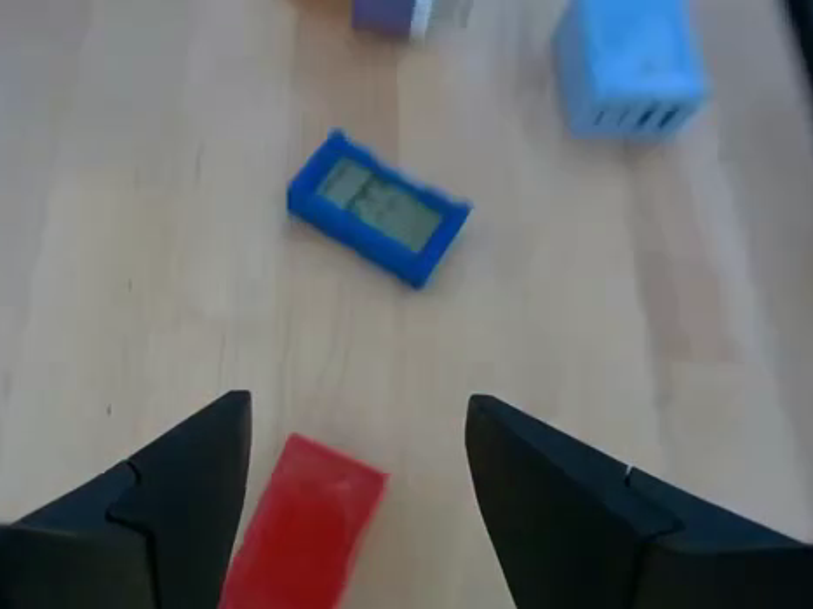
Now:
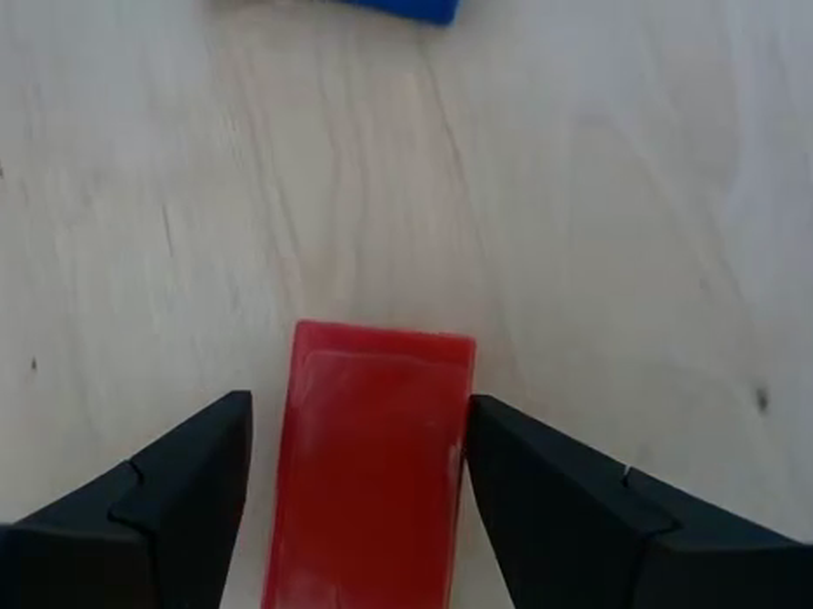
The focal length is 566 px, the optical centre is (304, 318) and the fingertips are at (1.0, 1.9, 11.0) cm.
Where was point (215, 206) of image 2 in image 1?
[254, 350]
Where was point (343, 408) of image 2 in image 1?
[301, 488]
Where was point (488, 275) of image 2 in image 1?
[402, 436]
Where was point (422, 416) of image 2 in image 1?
[346, 513]
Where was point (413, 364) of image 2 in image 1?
[350, 478]
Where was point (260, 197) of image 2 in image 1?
[282, 353]
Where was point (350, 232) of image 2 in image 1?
[330, 390]
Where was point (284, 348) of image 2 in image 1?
[276, 448]
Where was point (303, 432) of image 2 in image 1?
[273, 507]
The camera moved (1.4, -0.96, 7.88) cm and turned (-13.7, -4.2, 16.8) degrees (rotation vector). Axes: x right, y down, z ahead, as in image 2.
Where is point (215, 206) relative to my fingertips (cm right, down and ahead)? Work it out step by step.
In image 1: (254, 350)
Lens distortion: small
With the camera's turn undone = (254, 350) rotated by (13.7, 4.2, -16.8) degrees = (286, 223)
Parallax in x = 286 − 215 = 71 px
Pixels from centre = 286 − 304 = -18 px
Depth = (focal length × move right − pixels from centre × move ahead) ÷ parallax = (566 × 1.4 − (-18) × 7.88) ÷ 71 = (792.4 − (-141.84)) ÷ 71 = 934.24 ÷ 71 = 13.2 cm
Right of the camera = (x − centre x) × depth ÷ focal length = (215 − 304) × 13.2 ÷ 566 = -2.1 cm
Down from the camera = (y − centre y) × depth ÷ focal length = (206 − 318) × 13.2 ÷ 566 = -2.6 cm
From the fingertips = (right, down, depth) − fingertips = (-2.1, -2.6, 13.2) − (1.0, 1.9, 11.0) = (-3.1, -4.5, 2.2) cm
Would closing now pinch that exact spot? no
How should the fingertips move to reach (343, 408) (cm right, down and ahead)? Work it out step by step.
In image 1: (301, 488)
Lens distortion: small
With the camera's turn undone = (301, 488) rotated by (13.7, 4.2, -16.8) degrees = (370, 338)
Parallax in y = 338 − 408 = -70 px
Pixels from centre = 338 − 318 = 20 px
Depth = (focal length × move down − pixels from centre × move ahead) ÷ parallax = (566 × (-0.96) − 20 × 7.88) ÷ (-70) = (-543.36 − 157.6) ÷ (-70) = -700.96 ÷ (-70) = 10.0 cm
Right of the camera = (x − centre x) × depth ÷ focal length = (343 − 304) × 10.0 ÷ 566 = 0.7 cm
Down from the camera = (y − centre y) × depth ÷ focal length = (408 − 318) × 10.0 ÷ 566 = 1.6 cm
From the fingertips = (right, down, depth) − fingertips = (0.7, 1.6, 10.0) − (1.0, 1.9, 11.0) = (-0.3, -0.3, -1.0) cm
Would closing now pinch that exact spot? yes
